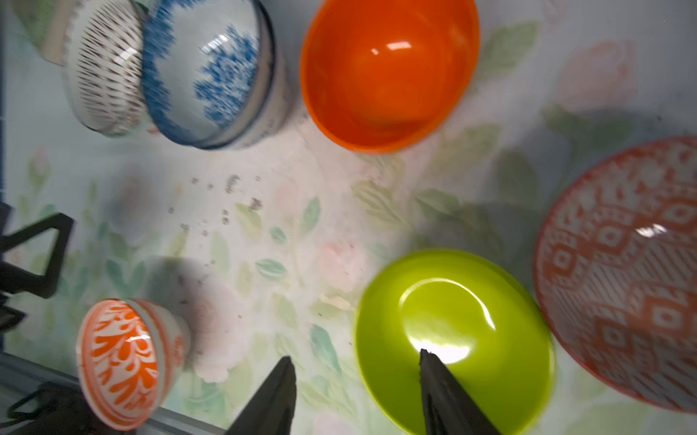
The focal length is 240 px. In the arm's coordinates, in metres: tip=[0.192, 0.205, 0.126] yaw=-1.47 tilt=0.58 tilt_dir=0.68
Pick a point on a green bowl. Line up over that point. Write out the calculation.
Green bowl: pixel (444, 302)
Going straight down, the gripper lands at: (397, 296)
Offset right in the image: about 0.034 m
Offset up in the image: about -0.003 m
Image right, in the arm's axes = (cos(yaw), sin(yaw)) = (cos(-1.47), sin(-1.47)) = (0.101, -0.995)
Image up, in the arm's axes = (-sin(yaw), cos(yaw)) = (0.995, 0.101)
Move = offset right * image right + offset up * image up = 0.034 * (0.101, -0.995) + (-0.003) * (0.995, 0.101) = (0.000, -0.034) m
Target = tip + move = (0.192, 0.205) + (0.000, -0.034) = (0.192, 0.171) m
Length of the move = sqrt(0.000^2 + (-0.034)^2) = 0.034 m
Lined up already (within 0.02 m)? 0.034 >= 0.02, so no
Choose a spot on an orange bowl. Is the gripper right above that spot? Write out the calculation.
Orange bowl: pixel (388, 62)
Going straight down, the gripper lands at: (397, 296)
Offset right in the image: about -0.008 m
Offset up in the image: about 0.172 m
Image right, in the arm's axes = (cos(yaw), sin(yaw)) = (cos(-1.47), sin(-1.47)) = (0.101, -0.995)
Image up, in the arm's axes = (-sin(yaw), cos(yaw)) = (0.995, 0.101)
Move = offset right * image right + offset up * image up = -0.008 * (0.101, -0.995) + 0.172 * (0.995, 0.101) = (0.170, 0.025) m
Target = tip + move = (0.192, 0.205) + (0.170, 0.025) = (0.362, 0.230) m
Length of the move = sqrt(0.170^2 + 0.025^2) = 0.172 m
Lined up (within 0.02 m)? 0.172 >= 0.02, so no
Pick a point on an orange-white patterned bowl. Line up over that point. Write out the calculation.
Orange-white patterned bowl: pixel (134, 342)
Going straight down, the gripper lands at: (397, 296)
Offset right in the image: about -0.295 m
Offset up in the image: about -0.074 m
Image right, in the arm's axes = (cos(yaw), sin(yaw)) = (cos(-1.47), sin(-1.47)) = (0.101, -0.995)
Image up, in the arm's axes = (-sin(yaw), cos(yaw)) = (0.995, 0.101)
Move = offset right * image right + offset up * image up = -0.295 * (0.101, -0.995) + (-0.074) * (0.995, 0.101) = (-0.103, 0.286) m
Target = tip + move = (0.192, 0.205) + (-0.103, 0.286) = (0.089, 0.491) m
Length of the move = sqrt((-0.103)^2 + 0.286^2) = 0.304 m
Lined up already (within 0.02 m)? 0.304 >= 0.02, so no
